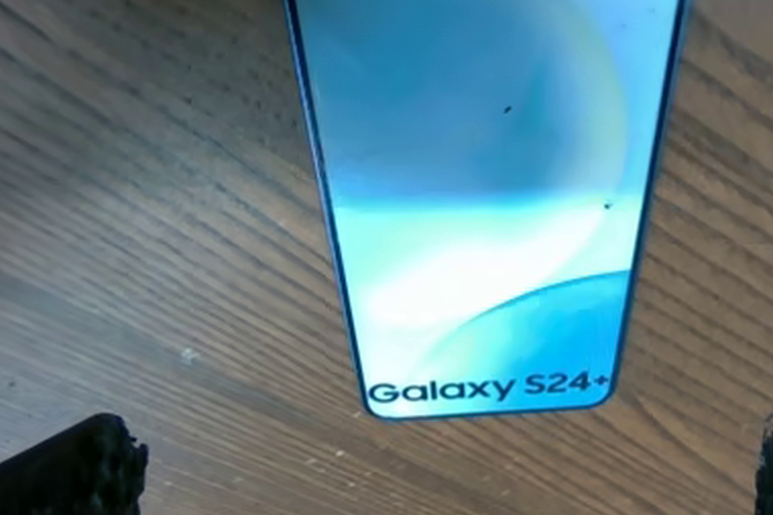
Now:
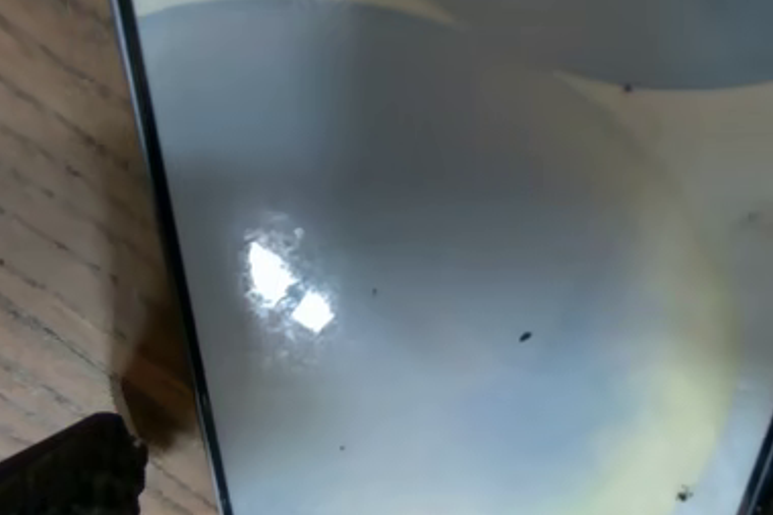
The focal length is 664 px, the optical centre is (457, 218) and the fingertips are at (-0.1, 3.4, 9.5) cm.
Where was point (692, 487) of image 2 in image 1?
[612, 200]
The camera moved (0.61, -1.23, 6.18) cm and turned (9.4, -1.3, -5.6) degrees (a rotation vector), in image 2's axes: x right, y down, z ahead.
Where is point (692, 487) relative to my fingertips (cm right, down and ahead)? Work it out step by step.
Same point in image 1: (612, 200)
Lens distortion: small
With the camera's turn undone = (612, 200) rotated by (-9.4, 1.3, 5.6) degrees = (625, 326)
Disparity in y = 326 - 487 = -161 px
Pixels from centre = 326 - 218 = 108 px
Depth = (focal length * move down - pixels from centre * move ahead) / disparity = (664 * (-1.23) - 108 * 6.18) / (-161) = (-816.72 - 667.44) / (-161) = -1484.16 / (-161) = 9.2 cm
Right of the camera = (x - centre x) * depth / focal length = (692 - 457) * 9.2 / 664 = 3.3 cm
Down from the camera = (y - centre y) * depth / focal length = (487 - 218) * 9.2 / 664 = 3.7 cm
From the fingertips = (right, down, depth) - fingertips = (3.3, 3.7, 9.2) - (-0.1, 3.4, 9.5) = (3.4, 0.3, -0.3) cm
Would closing now pinch that exact spot? maybe
